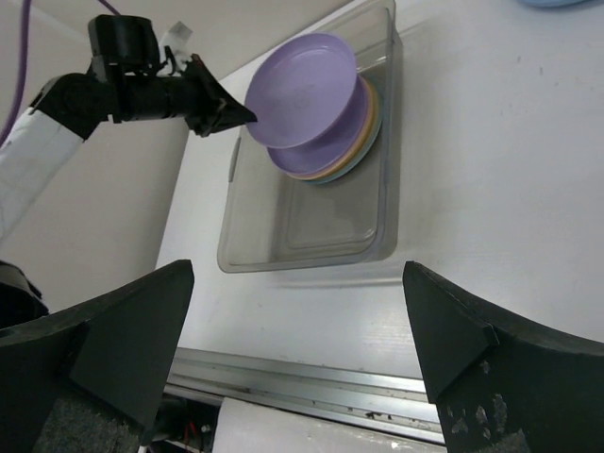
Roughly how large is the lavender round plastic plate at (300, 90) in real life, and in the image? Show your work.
True span: about 19.6 cm
Edge pixels: (254, 138), (347, 44)
Apparent span = sqrt((347 - 254)^2 + (138 - 44)^2) = 132 px
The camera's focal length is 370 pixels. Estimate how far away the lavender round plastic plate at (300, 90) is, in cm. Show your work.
Distance = focal length * true span / apparent span = 370 * 19.6 / 132 = 54.9 cm
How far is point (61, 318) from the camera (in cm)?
8.7
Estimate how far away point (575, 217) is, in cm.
37.6
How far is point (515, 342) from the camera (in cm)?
7.2
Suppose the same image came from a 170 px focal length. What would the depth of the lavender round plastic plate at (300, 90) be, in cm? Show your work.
Distance = focal length * true span / apparent span = 170 * 19.6 / 132 = 25.2 cm
